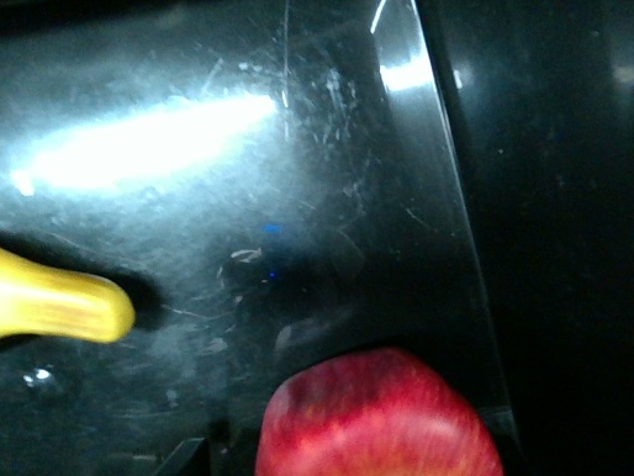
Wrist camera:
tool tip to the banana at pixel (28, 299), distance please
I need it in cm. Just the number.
10.6
